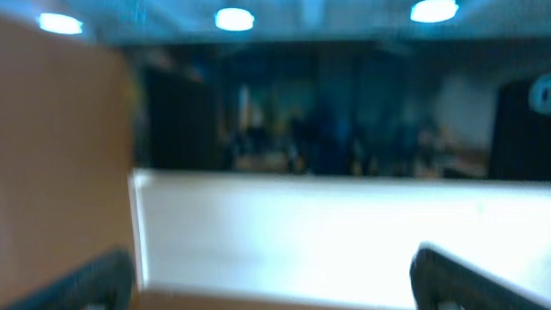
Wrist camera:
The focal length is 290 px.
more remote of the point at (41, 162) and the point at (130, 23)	point at (130, 23)
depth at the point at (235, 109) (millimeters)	1089
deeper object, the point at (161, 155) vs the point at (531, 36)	point at (161, 155)
